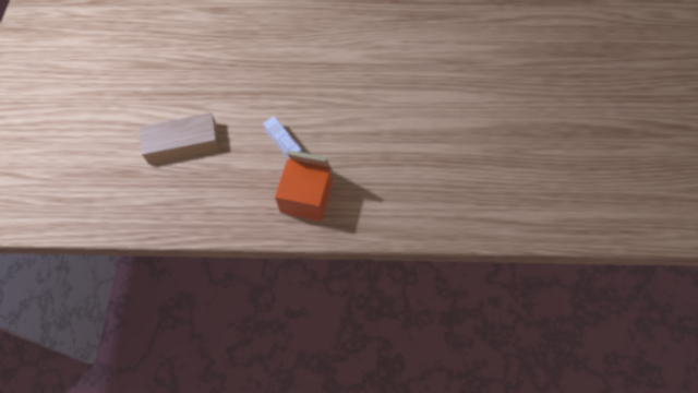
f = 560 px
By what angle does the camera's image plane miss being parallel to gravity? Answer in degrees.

63 degrees

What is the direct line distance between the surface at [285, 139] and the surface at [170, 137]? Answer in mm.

171 mm

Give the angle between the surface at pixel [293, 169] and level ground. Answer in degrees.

0 degrees

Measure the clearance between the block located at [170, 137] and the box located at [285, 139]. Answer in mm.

74 mm

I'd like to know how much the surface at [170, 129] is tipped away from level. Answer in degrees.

0 degrees

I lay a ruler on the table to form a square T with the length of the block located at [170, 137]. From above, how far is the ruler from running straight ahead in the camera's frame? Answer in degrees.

12 degrees

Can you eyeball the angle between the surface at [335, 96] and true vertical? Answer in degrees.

90 degrees

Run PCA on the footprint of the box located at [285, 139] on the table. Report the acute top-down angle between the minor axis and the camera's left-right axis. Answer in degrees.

32 degrees

